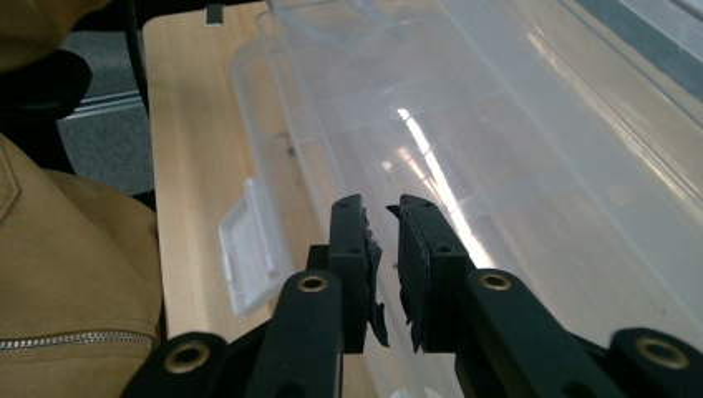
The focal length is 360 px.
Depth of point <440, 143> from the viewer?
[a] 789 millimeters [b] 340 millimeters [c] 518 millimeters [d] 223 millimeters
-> b
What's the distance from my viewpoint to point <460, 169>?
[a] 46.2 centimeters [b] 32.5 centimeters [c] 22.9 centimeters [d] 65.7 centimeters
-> b
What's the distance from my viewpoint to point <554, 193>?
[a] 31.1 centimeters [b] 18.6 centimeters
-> a
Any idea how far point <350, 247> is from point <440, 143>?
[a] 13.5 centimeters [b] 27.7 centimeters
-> b
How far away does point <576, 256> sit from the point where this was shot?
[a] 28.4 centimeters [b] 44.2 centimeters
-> a
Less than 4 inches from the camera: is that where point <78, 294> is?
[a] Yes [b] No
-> b
